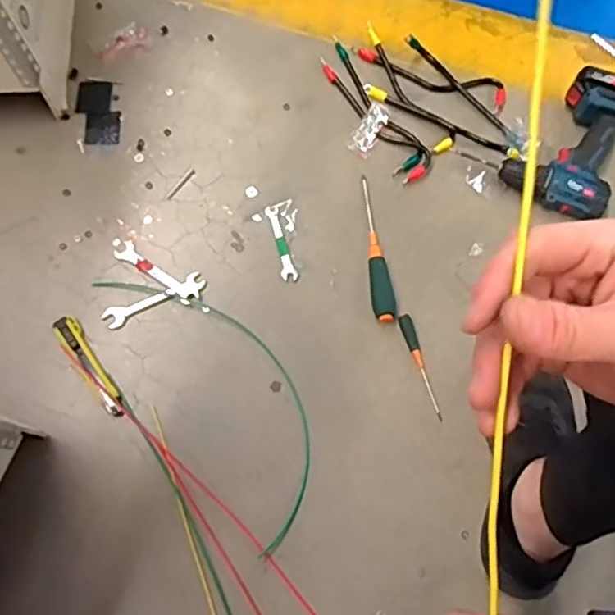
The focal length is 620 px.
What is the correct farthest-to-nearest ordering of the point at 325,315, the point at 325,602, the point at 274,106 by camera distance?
the point at 274,106, the point at 325,315, the point at 325,602

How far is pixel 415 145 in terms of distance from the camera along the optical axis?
93.3 cm

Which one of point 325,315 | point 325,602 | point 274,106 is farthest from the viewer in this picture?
point 274,106

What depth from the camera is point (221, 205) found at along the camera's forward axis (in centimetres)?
91.6

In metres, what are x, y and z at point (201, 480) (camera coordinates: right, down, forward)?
(-0.138, 0.225, 0.799)

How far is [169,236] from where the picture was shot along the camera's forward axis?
2.954 feet

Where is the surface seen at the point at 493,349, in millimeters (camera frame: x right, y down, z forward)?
(82, 19, 270)

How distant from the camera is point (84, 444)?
2.634ft

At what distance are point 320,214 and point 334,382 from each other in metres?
0.253

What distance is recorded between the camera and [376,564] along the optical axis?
770 mm

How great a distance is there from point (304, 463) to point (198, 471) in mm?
138

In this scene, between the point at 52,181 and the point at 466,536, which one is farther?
the point at 52,181

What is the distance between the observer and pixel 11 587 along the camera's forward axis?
751 millimetres

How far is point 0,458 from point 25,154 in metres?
0.474

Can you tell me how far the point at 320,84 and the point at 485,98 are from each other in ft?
0.847

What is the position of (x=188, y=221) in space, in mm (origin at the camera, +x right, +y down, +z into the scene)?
(-176, -126, 907)

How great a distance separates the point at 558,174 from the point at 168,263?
0.568 metres

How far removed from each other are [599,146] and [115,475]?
0.806 metres

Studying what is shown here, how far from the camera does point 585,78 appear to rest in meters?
0.900

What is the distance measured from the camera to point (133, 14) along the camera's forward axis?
1.008 m

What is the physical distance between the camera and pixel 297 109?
3.155ft

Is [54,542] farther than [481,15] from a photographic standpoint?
No

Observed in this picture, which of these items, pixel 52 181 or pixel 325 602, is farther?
pixel 52 181
